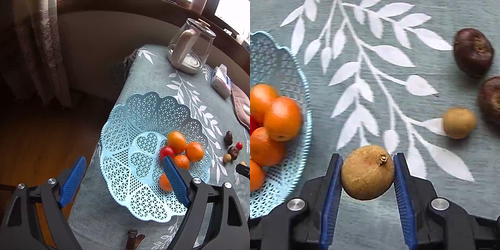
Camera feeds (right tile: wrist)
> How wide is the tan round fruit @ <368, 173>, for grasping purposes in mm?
25 mm
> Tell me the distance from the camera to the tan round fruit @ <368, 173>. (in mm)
103 mm
